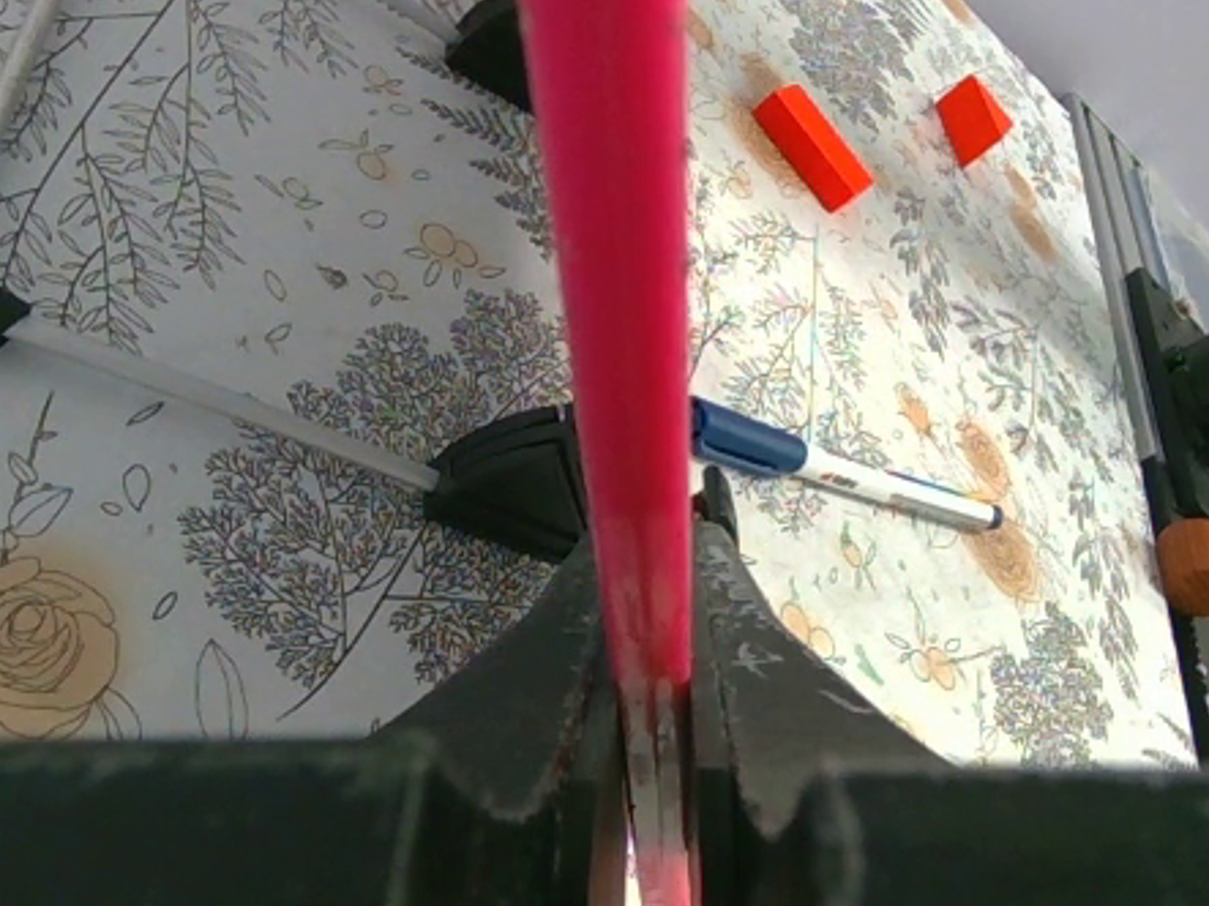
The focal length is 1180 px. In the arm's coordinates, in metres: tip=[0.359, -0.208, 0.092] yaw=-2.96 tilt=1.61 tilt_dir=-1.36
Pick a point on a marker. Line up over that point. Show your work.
Marker: pixel (735, 443)
Where the gripper would land: (339, 781)
Error right in the picture ~ 0.085 m
Error up in the picture ~ 0.116 m
Picture right, in the arm's axes = (cos(yaw), sin(yaw)) = (cos(-2.96), sin(-2.96)) = (-0.984, -0.181)
Picture up, in the arm's axes = (-sin(yaw), cos(yaw)) = (0.181, -0.984)
Move = error right * picture right + error up * picture up = 0.085 * (-0.984, -0.181) + 0.116 * (0.181, -0.984) = (-0.063, -0.130) m
New position = tip + move = (0.359, -0.208) + (-0.063, -0.130) = (0.296, -0.338) m
Distance to move = sqrt((-0.063)**2 + (-0.130)**2) = 0.144 m
Lined up before the move (within 0.02 m)? 0.144 >= 0.02, so no
